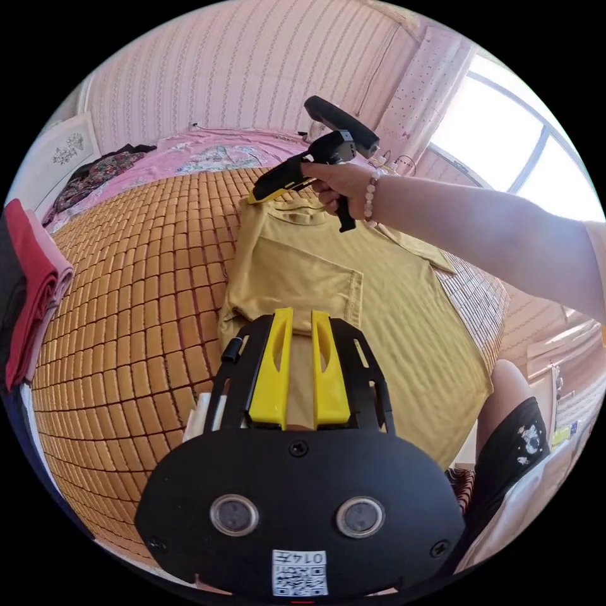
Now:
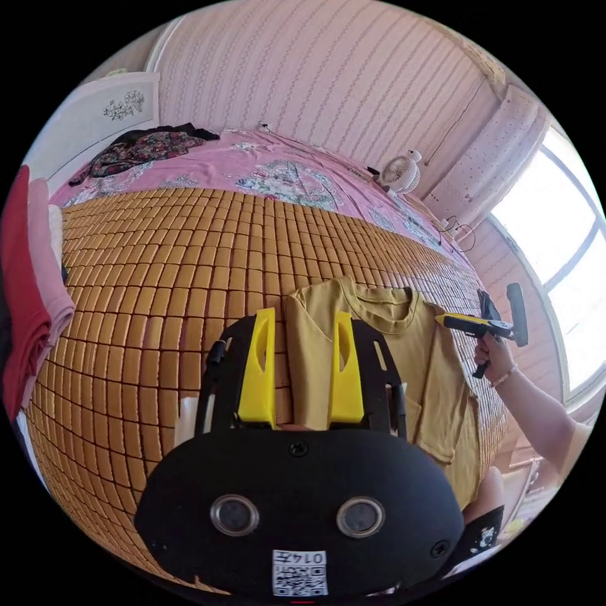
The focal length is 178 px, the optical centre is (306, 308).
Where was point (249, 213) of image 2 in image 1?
[187, 185]
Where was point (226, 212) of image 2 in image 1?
[170, 188]
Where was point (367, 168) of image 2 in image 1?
[297, 133]
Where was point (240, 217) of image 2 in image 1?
[180, 189]
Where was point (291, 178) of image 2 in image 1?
[220, 156]
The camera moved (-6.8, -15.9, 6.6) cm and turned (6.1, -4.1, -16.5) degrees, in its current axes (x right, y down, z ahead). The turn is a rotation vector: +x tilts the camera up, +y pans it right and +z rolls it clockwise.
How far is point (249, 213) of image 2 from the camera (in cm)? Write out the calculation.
In image 1: (187, 185)
Lens distortion: too large to triangulate
Depth ≈ 31.0 cm
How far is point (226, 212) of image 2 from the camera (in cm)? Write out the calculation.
In image 1: (170, 188)
Lens distortion: too large to triangulate
Depth ≈ 29.0 cm
